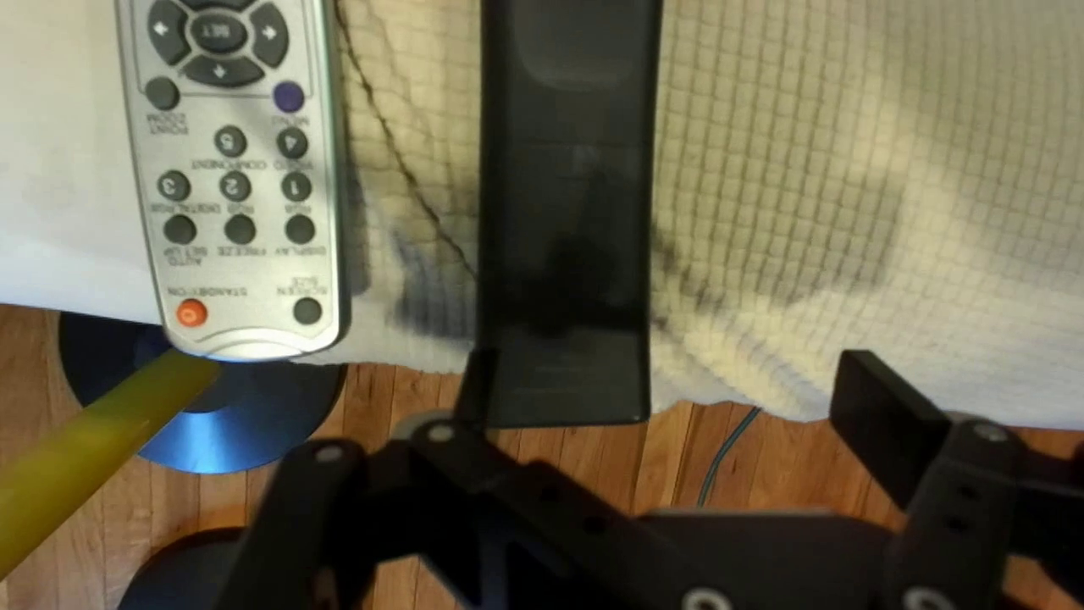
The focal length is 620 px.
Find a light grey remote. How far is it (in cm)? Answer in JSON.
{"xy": [231, 60], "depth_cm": 15.0}
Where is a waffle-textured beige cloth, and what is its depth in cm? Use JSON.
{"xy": [871, 125], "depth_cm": 19.7}
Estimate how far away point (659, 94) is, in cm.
18.7
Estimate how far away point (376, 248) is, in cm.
19.2
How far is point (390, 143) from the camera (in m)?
0.18
